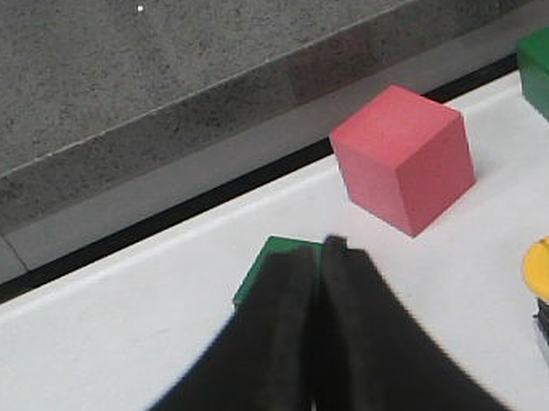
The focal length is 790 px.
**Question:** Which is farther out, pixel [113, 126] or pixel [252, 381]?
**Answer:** Pixel [113, 126] lies farther out.

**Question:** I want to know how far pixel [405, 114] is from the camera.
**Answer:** Estimated at 48.6cm.

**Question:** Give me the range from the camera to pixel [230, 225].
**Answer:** Pixel [230, 225] sits about 55.4cm away.

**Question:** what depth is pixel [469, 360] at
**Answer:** The depth is 42.3cm.

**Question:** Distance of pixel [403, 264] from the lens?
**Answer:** 48.2cm.

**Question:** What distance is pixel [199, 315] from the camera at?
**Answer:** Its depth is about 50.4cm.

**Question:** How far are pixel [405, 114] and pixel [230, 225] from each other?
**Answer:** 14.9cm or so.

